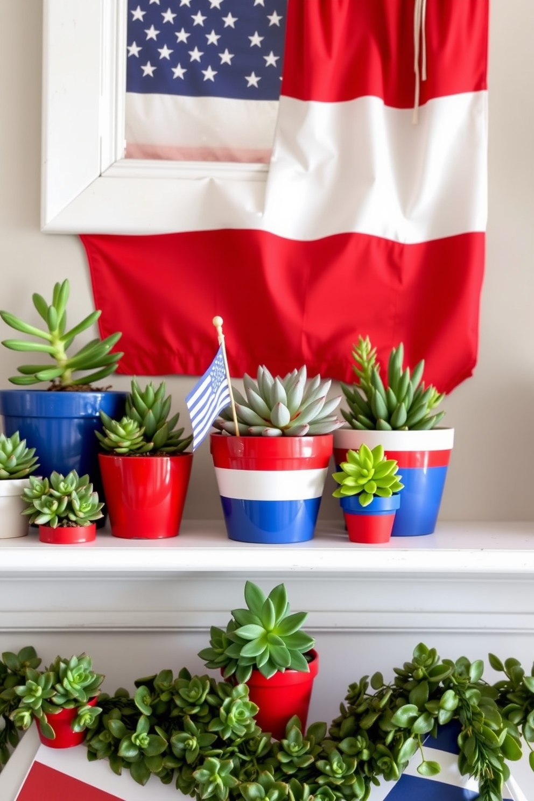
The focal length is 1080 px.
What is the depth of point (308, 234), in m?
1.148
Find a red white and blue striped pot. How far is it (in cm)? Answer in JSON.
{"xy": [271, 484], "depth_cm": 99.4}
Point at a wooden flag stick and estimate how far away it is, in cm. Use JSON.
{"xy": [220, 336], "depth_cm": 102.0}
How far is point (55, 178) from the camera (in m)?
1.115
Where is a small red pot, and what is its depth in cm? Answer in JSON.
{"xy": [145, 493], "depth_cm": 100.8}
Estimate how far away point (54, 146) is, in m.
1.116
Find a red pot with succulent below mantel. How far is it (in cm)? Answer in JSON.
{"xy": [282, 697], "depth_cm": 97.5}
